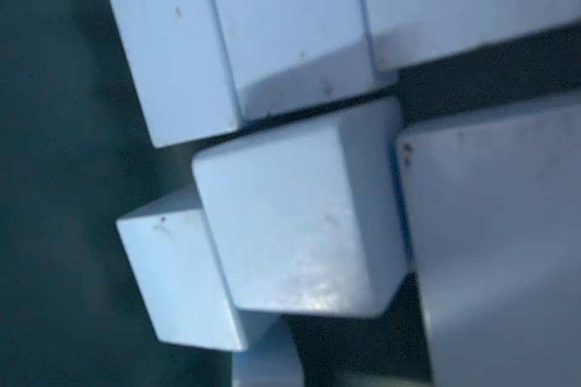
Edge to edge, the blue block at x=297, y=187 spans 3 cm.
Judging by eye, the blue block at x=297, y=187 is 6 cm from the camera.
